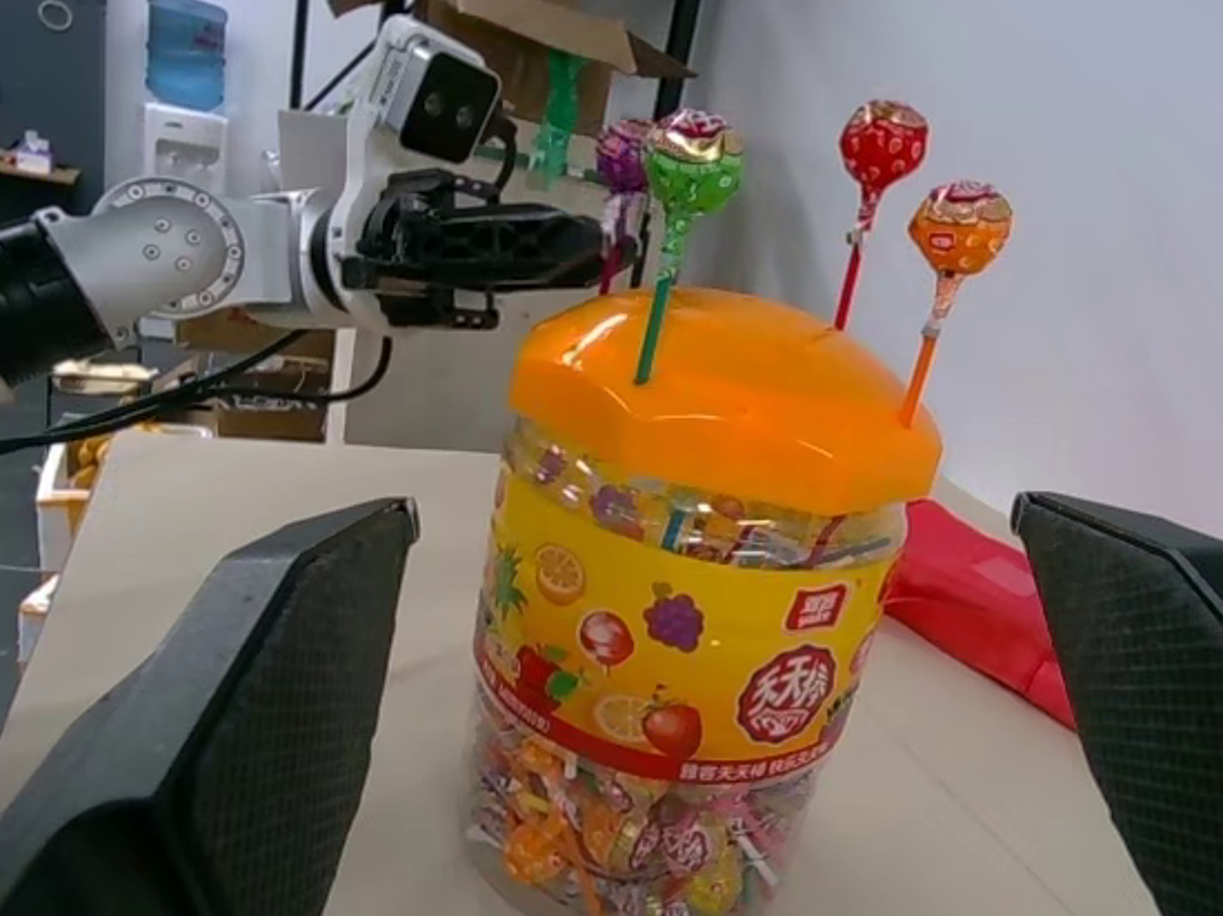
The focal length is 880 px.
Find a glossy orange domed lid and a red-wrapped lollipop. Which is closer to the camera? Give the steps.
Glossy orange domed lid: at (763, 407), depth ≈ 25.0 cm
Red-wrapped lollipop: at (886, 132), depth ≈ 31.2 cm
Depths: 25.0 < 31.2
Answer: glossy orange domed lid
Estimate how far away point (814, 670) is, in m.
0.27
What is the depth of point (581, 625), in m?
0.26
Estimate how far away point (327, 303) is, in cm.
37.6
